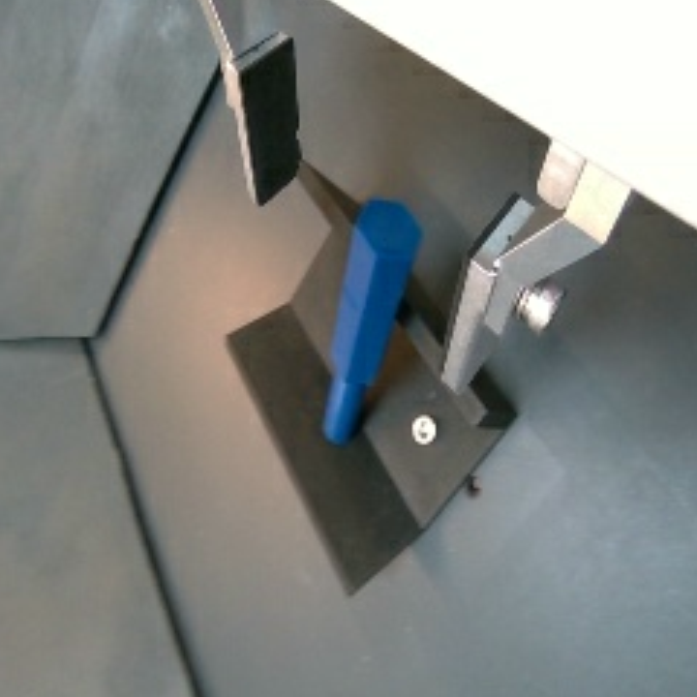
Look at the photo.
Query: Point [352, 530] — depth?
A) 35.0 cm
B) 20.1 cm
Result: B)
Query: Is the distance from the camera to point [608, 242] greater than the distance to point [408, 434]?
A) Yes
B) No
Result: B)
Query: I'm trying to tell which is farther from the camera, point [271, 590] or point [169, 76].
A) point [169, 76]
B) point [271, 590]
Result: A)
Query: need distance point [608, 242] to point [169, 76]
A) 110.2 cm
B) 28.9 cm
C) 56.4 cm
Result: B)
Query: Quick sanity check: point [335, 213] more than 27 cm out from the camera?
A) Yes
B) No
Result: B)
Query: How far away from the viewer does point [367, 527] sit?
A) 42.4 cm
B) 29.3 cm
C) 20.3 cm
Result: C)
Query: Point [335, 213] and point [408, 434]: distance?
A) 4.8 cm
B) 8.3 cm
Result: B)
